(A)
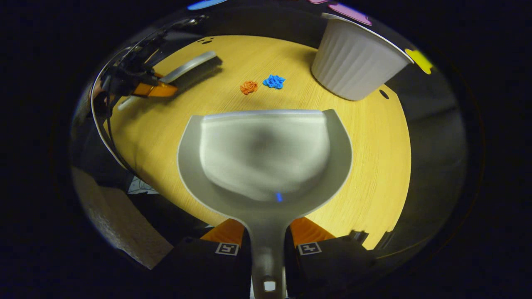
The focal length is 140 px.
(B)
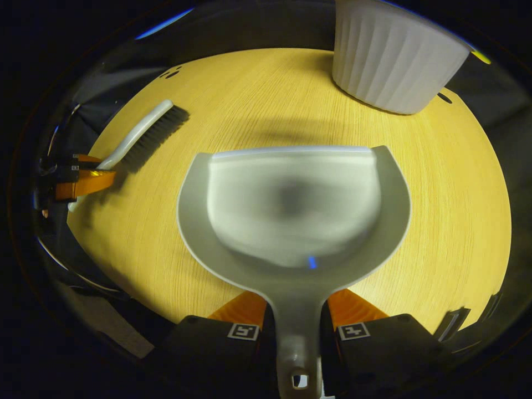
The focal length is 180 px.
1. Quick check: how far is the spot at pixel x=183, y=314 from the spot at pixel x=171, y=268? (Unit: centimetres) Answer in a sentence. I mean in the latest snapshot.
It's about 7.0 centimeters.
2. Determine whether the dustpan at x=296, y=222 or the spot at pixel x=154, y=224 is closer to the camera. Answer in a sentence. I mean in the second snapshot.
The dustpan at x=296, y=222 is closest.
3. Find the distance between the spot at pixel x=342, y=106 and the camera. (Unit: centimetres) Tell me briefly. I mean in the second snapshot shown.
Roughly 20.9 centimeters from the viewpoint.
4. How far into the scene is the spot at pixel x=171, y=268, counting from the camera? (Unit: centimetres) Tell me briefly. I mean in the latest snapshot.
Depth: 17.9 centimeters.
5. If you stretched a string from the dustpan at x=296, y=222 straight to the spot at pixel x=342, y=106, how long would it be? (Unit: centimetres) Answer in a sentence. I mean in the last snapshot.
I'd say 20.3 centimeters.
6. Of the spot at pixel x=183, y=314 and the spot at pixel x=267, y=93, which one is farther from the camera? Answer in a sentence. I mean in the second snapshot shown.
That would be the spot at pixel x=267, y=93.
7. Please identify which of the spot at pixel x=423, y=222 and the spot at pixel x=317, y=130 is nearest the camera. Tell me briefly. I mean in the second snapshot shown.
Should be the spot at pixel x=423, y=222.
